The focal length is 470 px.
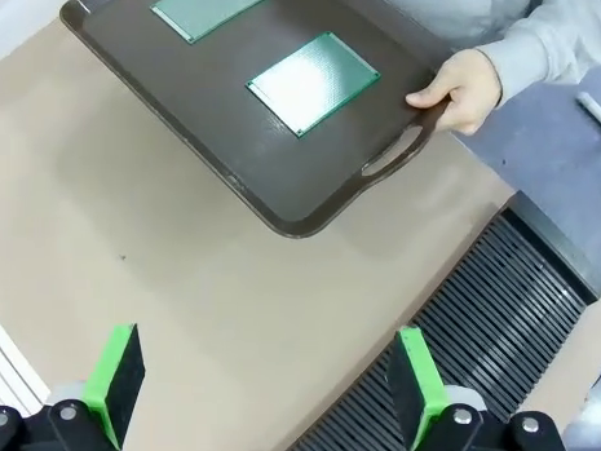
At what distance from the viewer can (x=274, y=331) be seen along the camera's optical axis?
0.526 meters

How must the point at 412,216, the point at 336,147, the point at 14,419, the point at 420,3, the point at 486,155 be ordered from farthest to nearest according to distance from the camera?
1. the point at 486,155
2. the point at 412,216
3. the point at 420,3
4. the point at 336,147
5. the point at 14,419

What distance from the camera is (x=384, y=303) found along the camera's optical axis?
0.541 metres

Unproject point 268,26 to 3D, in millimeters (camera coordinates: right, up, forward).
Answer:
(-33, 219, 481)

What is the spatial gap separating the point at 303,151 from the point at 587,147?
65.34 inches

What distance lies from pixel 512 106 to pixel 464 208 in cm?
128.7

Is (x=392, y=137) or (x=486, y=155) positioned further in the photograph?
(x=486, y=155)

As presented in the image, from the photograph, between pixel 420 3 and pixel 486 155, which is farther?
pixel 486 155

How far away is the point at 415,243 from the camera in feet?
1.842

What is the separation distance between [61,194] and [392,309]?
440mm

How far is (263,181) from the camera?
42.7 centimetres

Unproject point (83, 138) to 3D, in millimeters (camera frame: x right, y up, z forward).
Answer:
(-289, 115, 569)

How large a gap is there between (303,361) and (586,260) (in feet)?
1.260

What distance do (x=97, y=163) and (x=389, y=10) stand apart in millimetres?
407

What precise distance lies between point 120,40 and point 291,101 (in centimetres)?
20.5

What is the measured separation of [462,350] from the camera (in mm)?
513

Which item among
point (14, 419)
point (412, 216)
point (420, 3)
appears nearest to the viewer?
point (14, 419)

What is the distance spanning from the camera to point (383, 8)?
481 mm

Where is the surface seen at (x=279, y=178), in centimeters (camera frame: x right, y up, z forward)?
(-1.9, 4.3, 42.9)

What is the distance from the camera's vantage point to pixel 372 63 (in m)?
0.478

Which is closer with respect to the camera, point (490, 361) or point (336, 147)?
point (336, 147)

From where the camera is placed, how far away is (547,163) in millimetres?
1578

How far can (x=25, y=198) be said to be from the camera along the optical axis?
0.545 m
